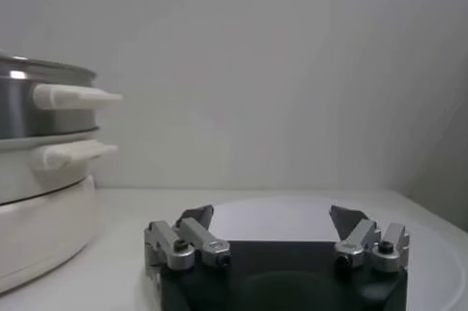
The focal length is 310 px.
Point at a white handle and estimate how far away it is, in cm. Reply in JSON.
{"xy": [54, 97], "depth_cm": 29.7}
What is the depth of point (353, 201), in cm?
62.9
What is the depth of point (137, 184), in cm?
68.0
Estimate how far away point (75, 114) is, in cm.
34.5
